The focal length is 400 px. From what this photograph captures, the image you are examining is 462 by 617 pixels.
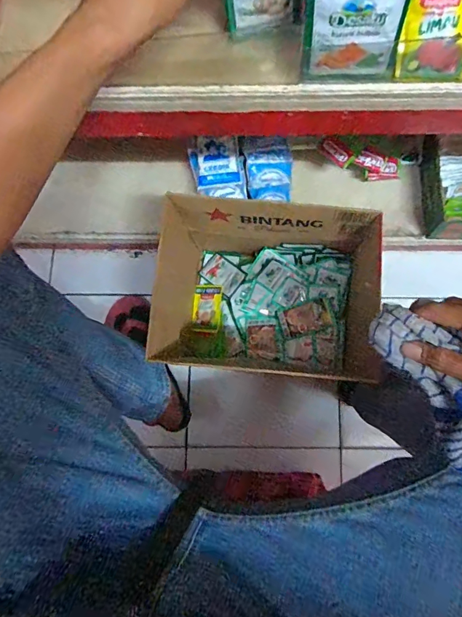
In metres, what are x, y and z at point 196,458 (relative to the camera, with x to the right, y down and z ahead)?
(-0.062, 0.291, 0.810)

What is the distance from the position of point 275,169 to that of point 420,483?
562 millimetres

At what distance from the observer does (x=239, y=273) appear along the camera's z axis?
79.9cm

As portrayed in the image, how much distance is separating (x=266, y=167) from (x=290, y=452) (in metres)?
0.54

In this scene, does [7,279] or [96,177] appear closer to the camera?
[7,279]

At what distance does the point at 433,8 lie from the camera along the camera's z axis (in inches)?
12.72

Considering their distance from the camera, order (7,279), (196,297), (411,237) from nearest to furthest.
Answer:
(7,279) < (411,237) < (196,297)

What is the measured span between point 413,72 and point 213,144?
0.43 metres

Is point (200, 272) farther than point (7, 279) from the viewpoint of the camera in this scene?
Yes

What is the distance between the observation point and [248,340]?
785 mm

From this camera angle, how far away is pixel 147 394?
64.0 centimetres

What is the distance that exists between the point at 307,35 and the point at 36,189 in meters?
0.25

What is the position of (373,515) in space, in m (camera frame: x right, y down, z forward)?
(0.130, 0.187, 0.361)

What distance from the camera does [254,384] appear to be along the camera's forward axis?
827mm

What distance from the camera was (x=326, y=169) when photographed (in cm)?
79.3

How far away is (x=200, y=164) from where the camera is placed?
72.8 centimetres

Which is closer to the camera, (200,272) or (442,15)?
(442,15)

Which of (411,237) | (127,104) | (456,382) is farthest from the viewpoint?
(411,237)

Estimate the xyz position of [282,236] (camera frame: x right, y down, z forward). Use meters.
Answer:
(0.093, -0.128, 0.707)

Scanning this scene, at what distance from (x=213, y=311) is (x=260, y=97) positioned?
48.6 centimetres

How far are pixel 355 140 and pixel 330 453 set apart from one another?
0.58 meters

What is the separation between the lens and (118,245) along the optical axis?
0.87 metres

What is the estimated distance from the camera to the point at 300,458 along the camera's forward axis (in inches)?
30.36
